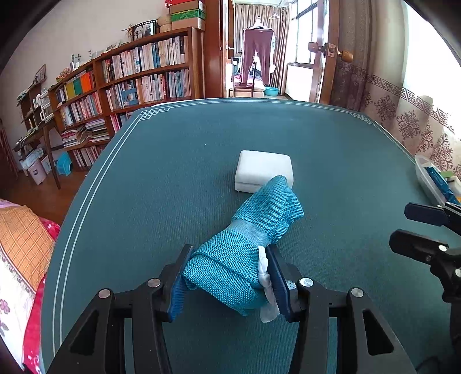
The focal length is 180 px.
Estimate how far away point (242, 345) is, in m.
0.10
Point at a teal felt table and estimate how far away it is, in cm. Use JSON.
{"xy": [178, 172], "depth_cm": 21.9}
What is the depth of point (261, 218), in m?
0.12
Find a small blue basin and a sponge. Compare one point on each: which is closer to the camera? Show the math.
Small blue basin: at (271, 91), depth ≈ 330.9 cm
Sponge: at (263, 169), depth ≈ 17.9 cm
Depths: 17.9 < 330.9
Answer: sponge
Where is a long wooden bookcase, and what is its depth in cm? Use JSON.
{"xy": [138, 83], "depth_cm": 94.6}
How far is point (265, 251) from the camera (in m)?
0.11
